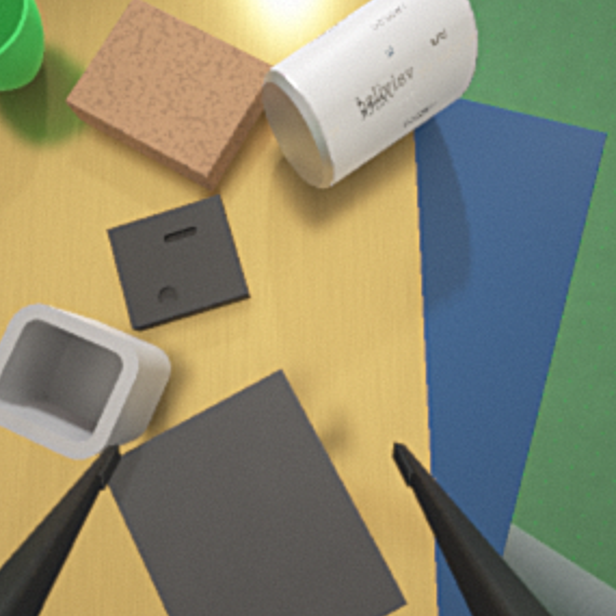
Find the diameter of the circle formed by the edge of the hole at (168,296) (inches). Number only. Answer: 0.5
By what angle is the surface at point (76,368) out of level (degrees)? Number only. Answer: 0
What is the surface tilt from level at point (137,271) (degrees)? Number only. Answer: 0
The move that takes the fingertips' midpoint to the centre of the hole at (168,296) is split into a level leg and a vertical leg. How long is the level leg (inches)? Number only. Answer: 4.3
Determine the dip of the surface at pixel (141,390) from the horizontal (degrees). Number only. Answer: 89
